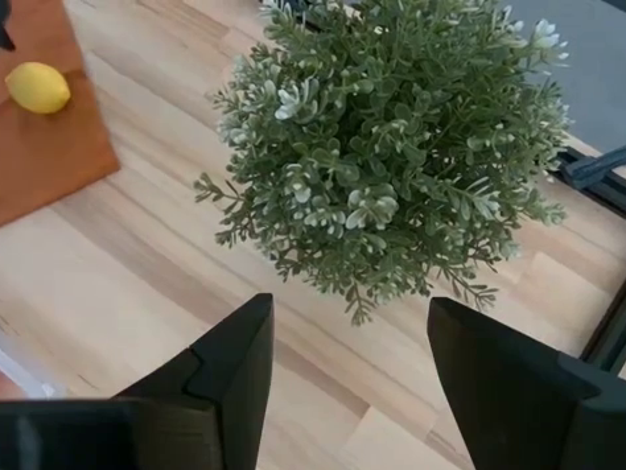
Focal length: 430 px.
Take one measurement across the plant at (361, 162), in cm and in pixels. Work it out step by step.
Real size ≈ 15.6 cm
Opposite edges: (230, 162), (555, 162)
Apparent size = 555 − 230 = 325 px
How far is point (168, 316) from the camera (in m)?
0.371
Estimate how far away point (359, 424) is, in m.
0.348
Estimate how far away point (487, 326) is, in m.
0.087
